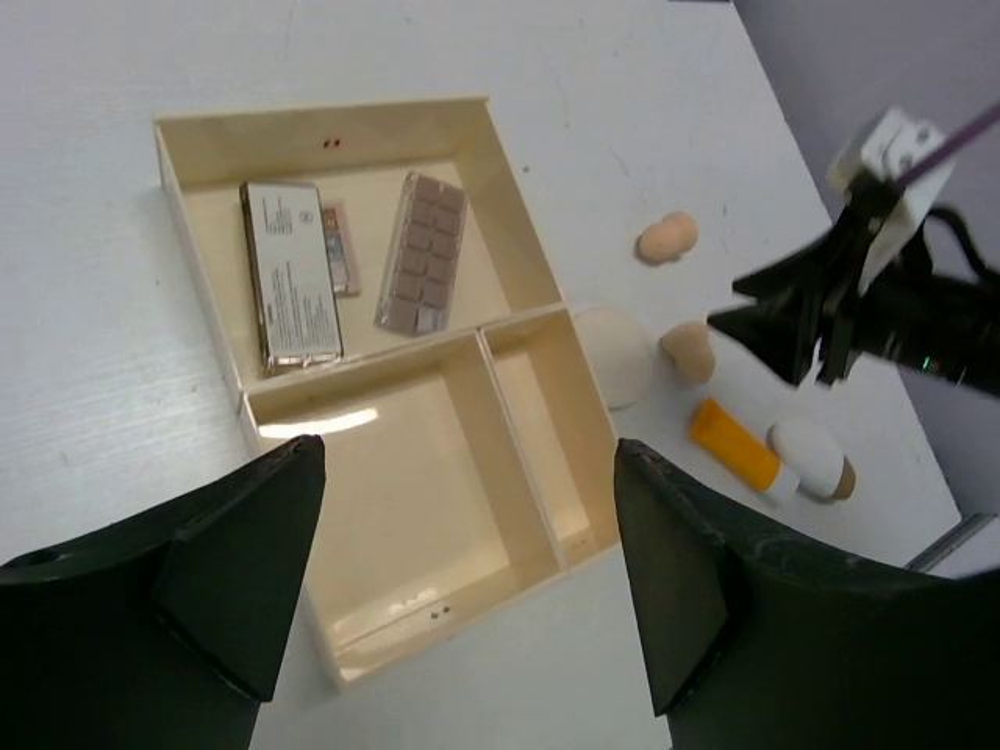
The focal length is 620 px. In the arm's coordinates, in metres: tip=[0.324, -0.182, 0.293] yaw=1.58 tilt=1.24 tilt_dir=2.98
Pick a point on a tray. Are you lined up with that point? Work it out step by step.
Tray: pixel (391, 500)
Spot straight below the gripper: (293, 529)
Offset right in the picture: about 0.062 m
Offset up in the picture: about 0.020 m
Picture right, in the arm's axes = (cos(yaw), sin(yaw)) = (cos(1.58), sin(1.58)) = (-0.009, 1.000)
Picture up, in the arm's axes = (-sin(yaw), cos(yaw)) = (-1.000, -0.009)
Move = offset right * picture right + offset up * picture up = 0.062 * (-0.009, 1.000) + 0.020 * (-1.000, -0.009) = (-0.021, 0.062) m
Goal = tip + move = (0.324, -0.182) + (-0.021, 0.062) = (0.303, -0.120) m
Distance to move = sqrt((-0.021)^2 + 0.062^2) = 0.065 m
Lined up (within 0.02 m)? 0.065 >= 0.02, so no
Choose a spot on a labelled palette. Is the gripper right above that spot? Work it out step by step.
Labelled palette: pixel (289, 274)
Spot straight below the gripper: (293, 529)
Offset right in the picture: about -0.023 m
Offset up in the picture: about 0.160 m
Picture right, in the arm's axes = (cos(yaw), sin(yaw)) = (cos(1.58), sin(1.58)) = (-0.009, 1.000)
Picture up, in the arm's axes = (-sin(yaw), cos(yaw)) = (-1.000, -0.009)
Move = offset right * picture right + offset up * picture up = -0.023 * (-0.009, 1.000) + 0.160 * (-1.000, -0.009) = (-0.160, -0.024) m
Goal = tip + move = (0.324, -0.182) + (-0.160, -0.024) = (0.164, -0.206) m
Distance to move = sqrt((-0.160)^2 + (-0.024)^2) = 0.162 m
Lined up (within 0.02 m)? 0.162 >= 0.02, so no
